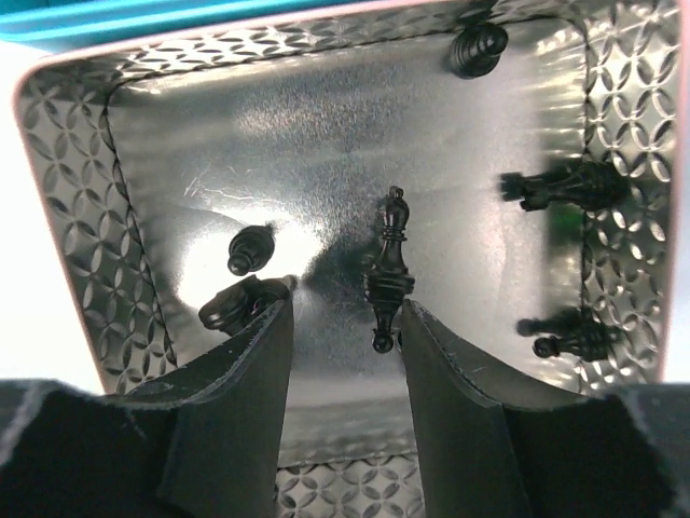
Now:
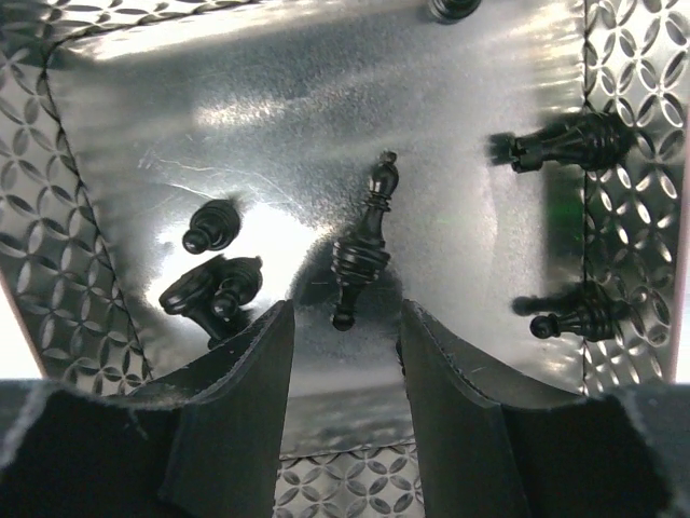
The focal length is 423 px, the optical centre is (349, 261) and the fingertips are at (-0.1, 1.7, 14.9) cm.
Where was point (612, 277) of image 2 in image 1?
[607, 305]
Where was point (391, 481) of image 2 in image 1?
[403, 487]
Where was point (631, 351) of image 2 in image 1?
[622, 371]
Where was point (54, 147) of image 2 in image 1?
[111, 175]
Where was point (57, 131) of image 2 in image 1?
[113, 160]
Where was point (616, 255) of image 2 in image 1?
[610, 285]
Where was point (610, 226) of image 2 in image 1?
[605, 259]
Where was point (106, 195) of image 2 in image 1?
[149, 217]
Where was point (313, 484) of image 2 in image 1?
[330, 488]
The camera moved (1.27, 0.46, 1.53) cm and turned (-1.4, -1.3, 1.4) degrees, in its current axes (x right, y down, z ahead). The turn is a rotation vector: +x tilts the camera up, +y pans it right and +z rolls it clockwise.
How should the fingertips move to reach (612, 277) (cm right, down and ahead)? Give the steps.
Same point in image 1: (607, 305)
Lens distortion: small
Corrected for the turn = (607, 305) rotated by (1.4, 1.3, -1.4) degrees = (621, 289)
Shift in y = 289 − 277 = 12 px
Pixels from centre = 289 − 261 = 28 px
Depth = (focal length × move down − pixels from centre × move ahead) ÷ shift = (423 × 0.46 − 28 × 1.53) ÷ 12 = (194.58 − 42.84) ÷ 12 = 151.74 ÷ 12 = 12.6 cm
Right of the camera = (x − centre x) × depth ÷ focal length = (612 − 349) × 12.6 ÷ 423 = 7.8 cm
Down from the camera = (y − centre y) × depth ÷ focal length = (277 − 261) × 12.6 ÷ 423 = 0.5 cm
From the fingertips = (right, down, depth) − fingertips = (7.8, 0.5, 12.6) − (-0.1, 1.7, 14.9) = (7.9, -1.2, -2.3) cm
Between the fingers? no
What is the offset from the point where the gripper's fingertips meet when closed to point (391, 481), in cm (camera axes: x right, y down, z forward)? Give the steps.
Same point in image 1: (403, 487)
Lens distortion: small
Corrected for the turn = (403, 487) rotated by (1.4, 1.3, -1.4) degrees = (417, 473)
Shift in x = 417 − 391 = 26 px
Pixels from centre = 417 − 349 = 68 px
Depth = (focal length × move right − pixels from centre × move ahead) ÷ shift = (423 × 1.27 − 68 × 1.53) ÷ 26 = (537.21 − 104.04) ÷ 26 = 433.17 ÷ 26 = 16.7 cm
Right of the camera = (x − centre x) × depth ÷ focal length = (391 − 349) × 16.7 ÷ 423 = 1.7 cm
Down from the camera = (y − centre y) × depth ÷ focal length = (481 − 261) × 16.7 ÷ 423 = 8.7 cm
From the fingertips = (right, down, depth) − fingertips = (1.7, 8.7, 16.7) − (-0.1, 1.7, 14.9) = (1.8, 7.0, 1.8) cm
Between the fingers? no
